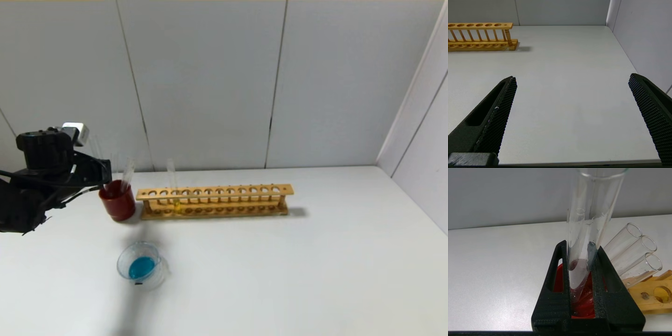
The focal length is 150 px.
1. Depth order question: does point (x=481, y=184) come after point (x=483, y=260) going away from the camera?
No.
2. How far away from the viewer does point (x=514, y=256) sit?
0.333 m.
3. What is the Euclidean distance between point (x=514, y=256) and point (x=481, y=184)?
0.151 m.
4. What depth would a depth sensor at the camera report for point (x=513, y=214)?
0.349 m.
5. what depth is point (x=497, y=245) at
0.352 m.
